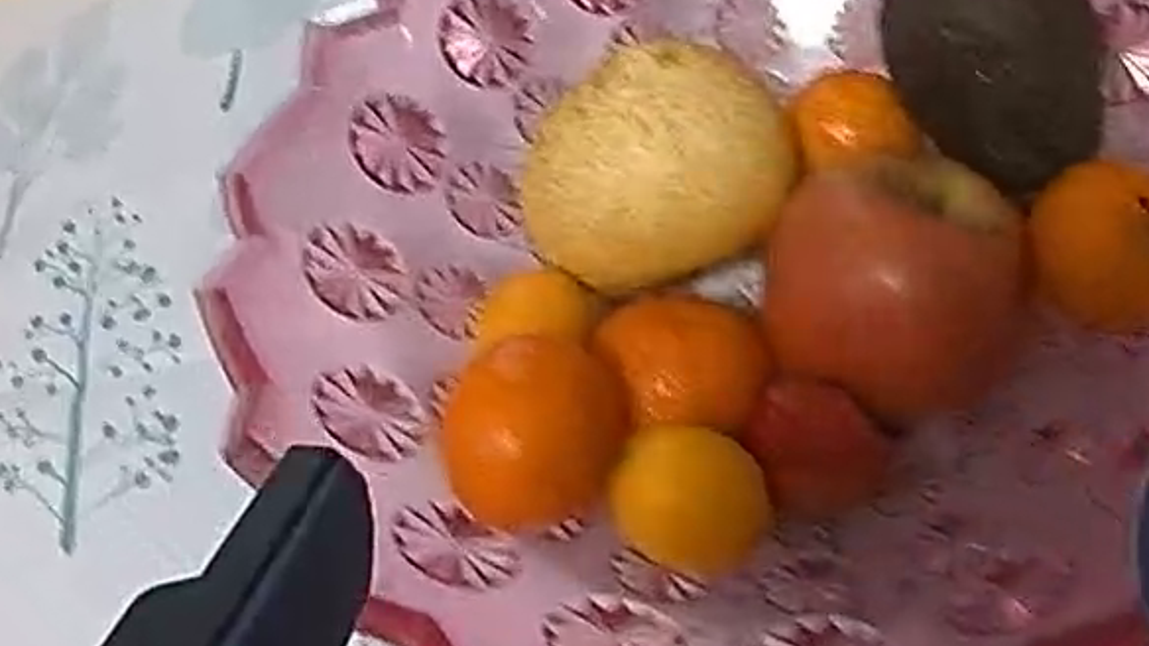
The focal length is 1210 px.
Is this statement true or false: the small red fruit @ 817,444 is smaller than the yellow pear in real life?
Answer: True.
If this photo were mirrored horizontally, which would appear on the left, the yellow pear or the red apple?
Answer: The red apple.
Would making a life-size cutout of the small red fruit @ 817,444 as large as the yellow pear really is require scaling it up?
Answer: Yes.
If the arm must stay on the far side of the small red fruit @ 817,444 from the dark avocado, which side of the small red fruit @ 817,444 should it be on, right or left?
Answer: Left.
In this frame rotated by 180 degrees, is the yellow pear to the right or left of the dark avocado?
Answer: Right.
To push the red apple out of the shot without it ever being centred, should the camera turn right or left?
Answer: Left.
